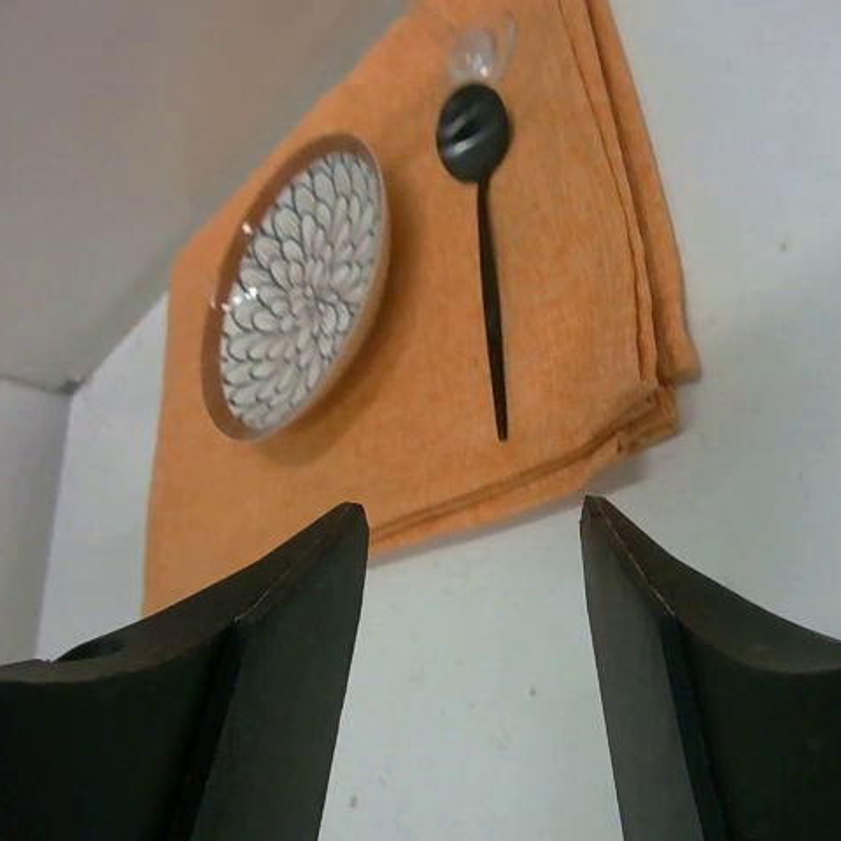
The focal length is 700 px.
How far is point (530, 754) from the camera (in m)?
0.282
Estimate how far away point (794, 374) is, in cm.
24.7
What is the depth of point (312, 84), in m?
0.554
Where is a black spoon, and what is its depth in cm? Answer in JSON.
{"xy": [472, 130], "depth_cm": 37.2}
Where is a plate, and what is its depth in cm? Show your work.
Location: (293, 307)
Endpoints: (241, 439), (357, 138)
Apparent size = sqrt((357 - 241)^2 + (439 - 138)^2) = 323 px
True size ≈ 19.9 cm
Depth = focal length * true size / apparent size = 700 * 19.9 / 323 = 43.1 cm
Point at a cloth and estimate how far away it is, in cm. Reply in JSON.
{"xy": [402, 442], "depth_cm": 36.5}
